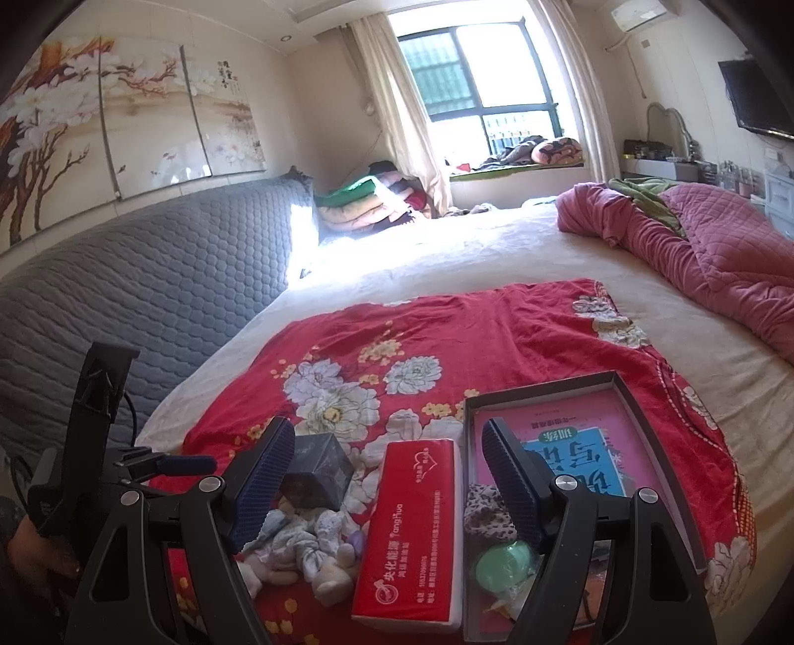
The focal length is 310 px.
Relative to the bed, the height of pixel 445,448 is 0.082 metres.
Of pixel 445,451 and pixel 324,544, pixel 324,544 is lower.
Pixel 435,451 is 0.083 metres above the bed.
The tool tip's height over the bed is 0.218 metres.
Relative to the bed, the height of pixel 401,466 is 0.084 metres.
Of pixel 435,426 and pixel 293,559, pixel 293,559 is higher.
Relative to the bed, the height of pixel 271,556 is 0.028 metres.
